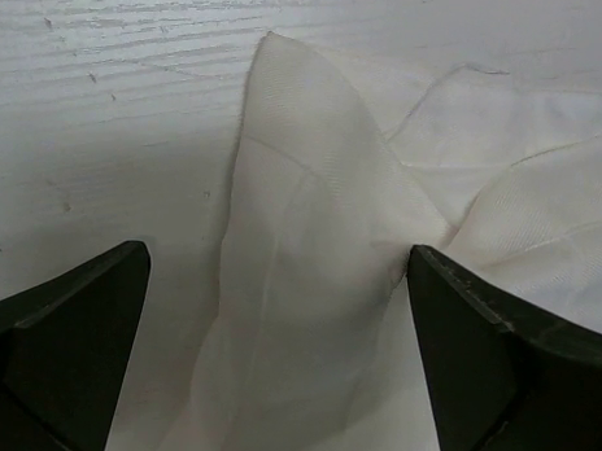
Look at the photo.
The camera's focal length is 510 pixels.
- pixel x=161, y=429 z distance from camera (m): 0.179
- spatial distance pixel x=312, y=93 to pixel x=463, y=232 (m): 0.075
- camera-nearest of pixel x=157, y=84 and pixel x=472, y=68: pixel x=157, y=84
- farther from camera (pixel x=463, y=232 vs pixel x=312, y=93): pixel x=463, y=232
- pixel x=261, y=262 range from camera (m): 0.168
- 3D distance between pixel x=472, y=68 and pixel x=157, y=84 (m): 0.108
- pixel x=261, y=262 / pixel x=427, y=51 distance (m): 0.091
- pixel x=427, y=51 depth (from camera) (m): 0.171
